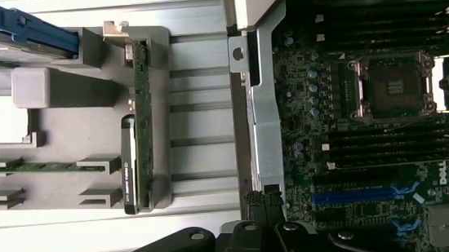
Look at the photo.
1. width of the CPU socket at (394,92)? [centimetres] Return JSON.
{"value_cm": 8.3}
